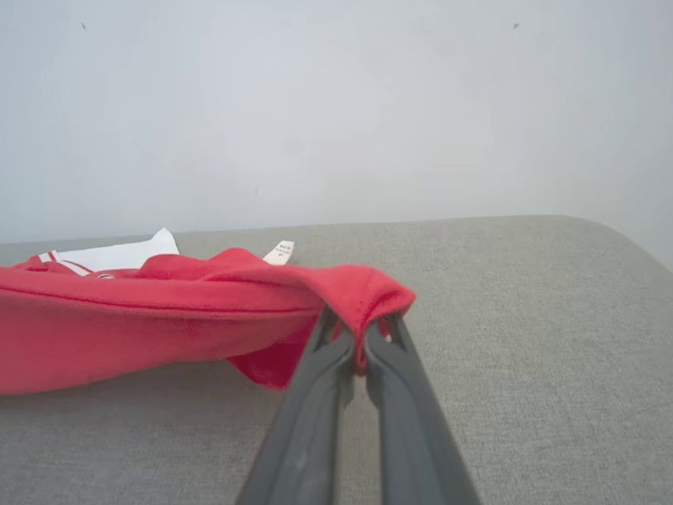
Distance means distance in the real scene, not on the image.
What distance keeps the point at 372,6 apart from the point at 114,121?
0.41m

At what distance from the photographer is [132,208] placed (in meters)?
0.68

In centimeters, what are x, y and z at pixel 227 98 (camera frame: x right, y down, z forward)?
(-15.2, -21.7, 58.0)

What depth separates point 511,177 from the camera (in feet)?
1.89

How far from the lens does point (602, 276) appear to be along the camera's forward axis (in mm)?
334

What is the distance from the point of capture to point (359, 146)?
0.58 meters

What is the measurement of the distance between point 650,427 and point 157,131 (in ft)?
2.20

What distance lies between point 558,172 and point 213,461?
0.58m

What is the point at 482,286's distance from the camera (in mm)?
326

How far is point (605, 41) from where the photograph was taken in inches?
18.93

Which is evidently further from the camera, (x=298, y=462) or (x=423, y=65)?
(x=423, y=65)

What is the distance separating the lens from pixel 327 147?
59.3 cm

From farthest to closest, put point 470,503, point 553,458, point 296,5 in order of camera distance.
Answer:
point 296,5, point 553,458, point 470,503

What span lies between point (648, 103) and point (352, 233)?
17.97 inches

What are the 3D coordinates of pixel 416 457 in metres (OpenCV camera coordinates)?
(0.013, 0.033, 0.058)

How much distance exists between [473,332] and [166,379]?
21.8cm

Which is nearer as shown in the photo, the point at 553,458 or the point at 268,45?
the point at 553,458

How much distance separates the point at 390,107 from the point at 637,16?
0.33m

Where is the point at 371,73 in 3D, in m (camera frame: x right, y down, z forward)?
(0.048, -0.241, 0.540)

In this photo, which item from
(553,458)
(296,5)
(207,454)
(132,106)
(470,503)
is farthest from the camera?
(132,106)

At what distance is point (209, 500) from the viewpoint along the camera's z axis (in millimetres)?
196

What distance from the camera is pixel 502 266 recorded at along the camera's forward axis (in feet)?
1.16
